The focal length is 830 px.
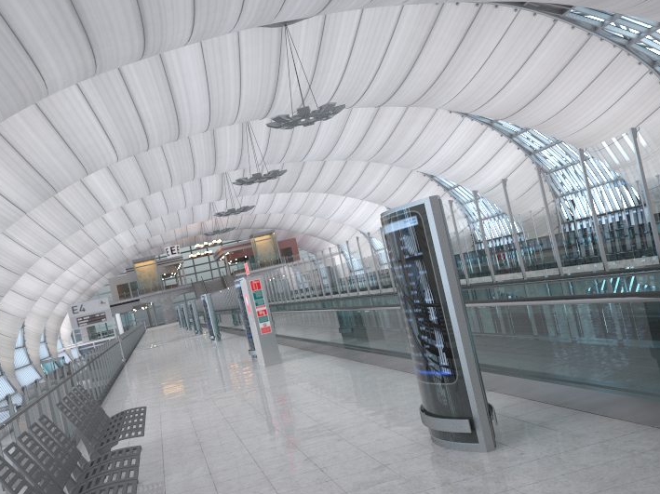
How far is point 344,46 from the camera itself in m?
44.6

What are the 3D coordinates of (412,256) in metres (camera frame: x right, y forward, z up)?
(0.61, 6.20, -0.07)

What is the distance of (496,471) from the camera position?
5384mm

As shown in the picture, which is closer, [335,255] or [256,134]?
[335,255]

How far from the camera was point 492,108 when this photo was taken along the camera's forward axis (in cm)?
5257

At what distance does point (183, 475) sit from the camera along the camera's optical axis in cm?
739

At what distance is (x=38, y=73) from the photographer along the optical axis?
28214 mm

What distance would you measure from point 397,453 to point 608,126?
48977mm

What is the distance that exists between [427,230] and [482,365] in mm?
3108

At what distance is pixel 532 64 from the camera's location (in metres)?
48.1

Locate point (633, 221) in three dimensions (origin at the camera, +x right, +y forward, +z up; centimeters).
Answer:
(296, 826, 24)

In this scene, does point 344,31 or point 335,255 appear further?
point 344,31

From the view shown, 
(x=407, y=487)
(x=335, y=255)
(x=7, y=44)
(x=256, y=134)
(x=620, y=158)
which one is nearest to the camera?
(x=407, y=487)

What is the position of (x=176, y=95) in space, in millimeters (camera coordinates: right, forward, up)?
(-8108, 43601, 7987)

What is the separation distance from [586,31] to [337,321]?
36348 millimetres

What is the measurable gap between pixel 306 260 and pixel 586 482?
65.1ft

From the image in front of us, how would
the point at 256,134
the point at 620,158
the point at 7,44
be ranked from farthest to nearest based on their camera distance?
1. the point at 256,134
2. the point at 7,44
3. the point at 620,158

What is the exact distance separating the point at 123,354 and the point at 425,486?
89.8ft

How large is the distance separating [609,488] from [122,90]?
131ft

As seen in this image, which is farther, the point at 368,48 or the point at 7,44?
the point at 368,48

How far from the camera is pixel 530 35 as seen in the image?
4631 centimetres

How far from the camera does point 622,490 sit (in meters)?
4.49

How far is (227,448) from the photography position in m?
8.27
